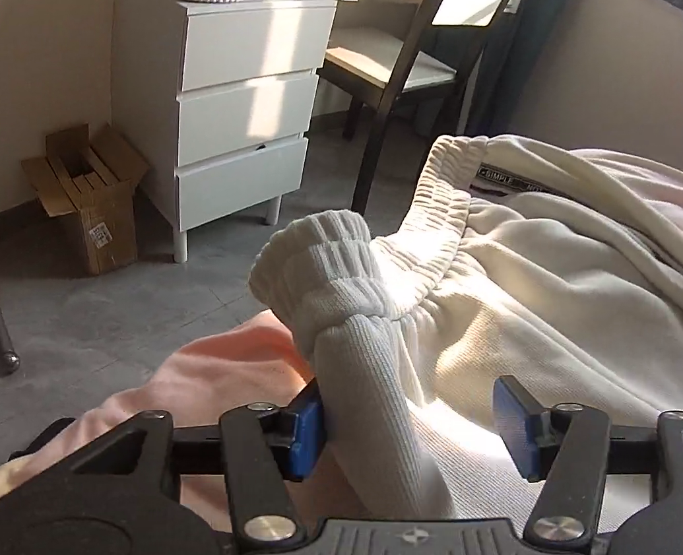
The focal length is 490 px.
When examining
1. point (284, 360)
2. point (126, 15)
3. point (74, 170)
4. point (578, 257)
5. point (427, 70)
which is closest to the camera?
point (284, 360)

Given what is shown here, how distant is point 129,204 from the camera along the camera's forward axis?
1.015 m

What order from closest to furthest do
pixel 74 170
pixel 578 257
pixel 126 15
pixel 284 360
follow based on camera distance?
pixel 284 360 → pixel 578 257 → pixel 126 15 → pixel 74 170

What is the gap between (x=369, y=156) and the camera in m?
1.285

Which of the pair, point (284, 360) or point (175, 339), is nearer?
point (284, 360)

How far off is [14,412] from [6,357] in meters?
0.114

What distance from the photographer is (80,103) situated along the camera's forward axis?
106.0 cm

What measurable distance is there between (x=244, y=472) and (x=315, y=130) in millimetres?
1716

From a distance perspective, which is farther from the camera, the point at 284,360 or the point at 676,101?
the point at 676,101

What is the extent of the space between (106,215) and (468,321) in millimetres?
963

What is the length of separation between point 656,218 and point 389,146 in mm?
1492

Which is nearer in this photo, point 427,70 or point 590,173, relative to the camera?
point 590,173

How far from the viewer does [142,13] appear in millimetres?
845

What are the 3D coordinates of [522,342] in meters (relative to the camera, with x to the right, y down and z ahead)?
(0.085, 0.031, 0.220)

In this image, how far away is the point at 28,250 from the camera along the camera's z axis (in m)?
1.093

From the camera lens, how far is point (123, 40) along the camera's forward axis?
3.125 ft

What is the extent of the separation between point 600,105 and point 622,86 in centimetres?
10.9

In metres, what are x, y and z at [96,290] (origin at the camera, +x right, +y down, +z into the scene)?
(-0.578, 0.031, 1.052)

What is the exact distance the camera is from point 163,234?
47.63 inches

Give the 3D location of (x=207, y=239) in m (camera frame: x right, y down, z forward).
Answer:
(-0.345, -0.095, 1.227)

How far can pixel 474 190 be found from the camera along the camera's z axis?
366 mm

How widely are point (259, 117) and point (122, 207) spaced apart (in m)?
0.361

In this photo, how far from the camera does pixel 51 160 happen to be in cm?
103.1
